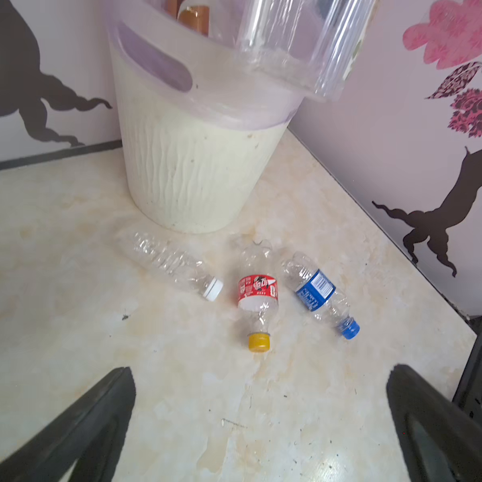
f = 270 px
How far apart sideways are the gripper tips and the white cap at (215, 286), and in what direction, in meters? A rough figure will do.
Something like 0.06 m left.
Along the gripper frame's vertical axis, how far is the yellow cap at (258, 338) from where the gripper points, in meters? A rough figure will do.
Move 0.20 m down.
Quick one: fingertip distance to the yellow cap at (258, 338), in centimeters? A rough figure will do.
Around 29 cm to the yellow cap at (258, 338).
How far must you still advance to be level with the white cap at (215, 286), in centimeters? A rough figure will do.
Still 26 cm.
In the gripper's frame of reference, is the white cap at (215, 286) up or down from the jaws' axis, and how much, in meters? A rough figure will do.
It's 0.16 m down in the gripper's frame.
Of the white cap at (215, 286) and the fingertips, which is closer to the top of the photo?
The white cap at (215, 286) is closer to the top edge than the fingertips.
